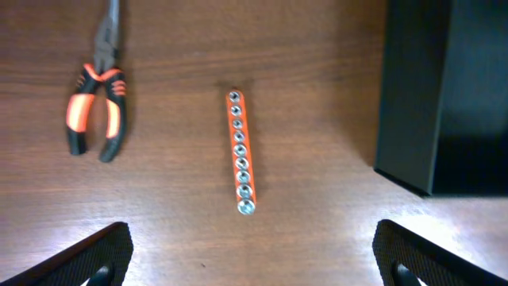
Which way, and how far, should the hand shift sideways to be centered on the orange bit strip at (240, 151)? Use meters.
0.014 meters to the left.
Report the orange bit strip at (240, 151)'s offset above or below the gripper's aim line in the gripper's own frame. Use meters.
0.045 meters down.
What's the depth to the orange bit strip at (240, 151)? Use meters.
0.250 meters.
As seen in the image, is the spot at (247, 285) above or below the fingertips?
Below.
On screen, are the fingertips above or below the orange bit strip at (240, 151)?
Below.
